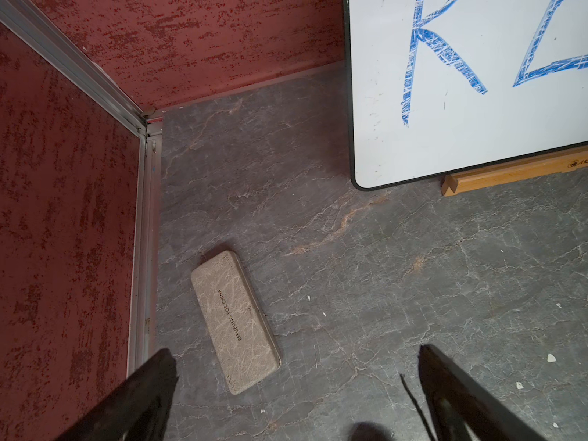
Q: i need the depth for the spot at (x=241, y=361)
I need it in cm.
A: 30.6 cm
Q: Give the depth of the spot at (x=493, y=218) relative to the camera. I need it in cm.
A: 33.5 cm
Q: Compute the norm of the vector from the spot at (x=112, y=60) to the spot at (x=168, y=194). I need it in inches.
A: 8.9 in
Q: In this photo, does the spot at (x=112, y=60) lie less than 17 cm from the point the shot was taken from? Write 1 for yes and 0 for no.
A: 0
